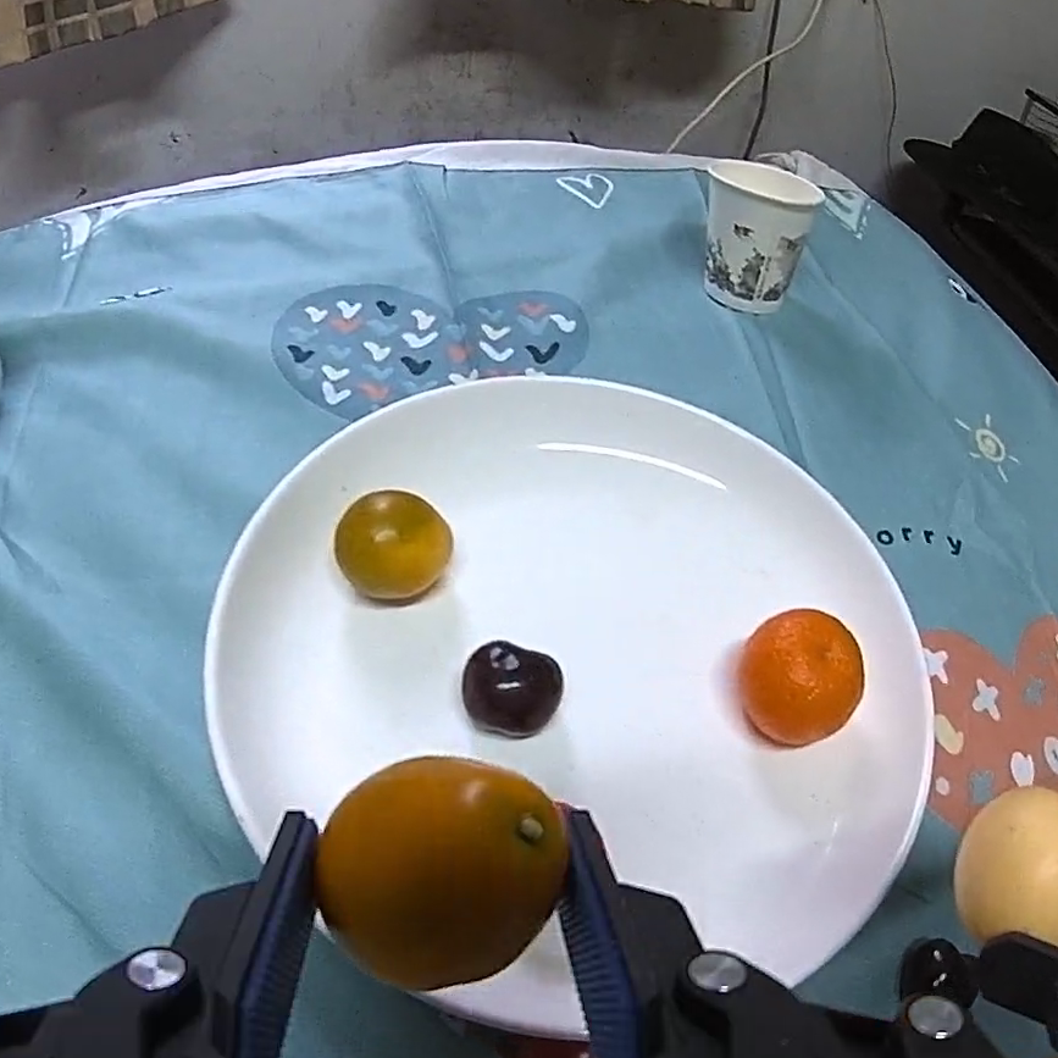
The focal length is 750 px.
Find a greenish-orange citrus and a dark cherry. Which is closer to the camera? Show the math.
Greenish-orange citrus: pixel (439, 868), depth ≈ 10.0 cm
Dark cherry: pixel (511, 690), depth ≈ 23.5 cm
Compare the depths: 10.0 < 23.5
Answer: greenish-orange citrus
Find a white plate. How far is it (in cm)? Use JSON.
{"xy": [677, 449], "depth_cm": 30.1}
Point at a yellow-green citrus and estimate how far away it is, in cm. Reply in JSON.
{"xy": [393, 544], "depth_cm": 25.1}
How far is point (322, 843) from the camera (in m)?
0.111
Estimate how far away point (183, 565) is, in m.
0.291
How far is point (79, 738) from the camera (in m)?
0.249
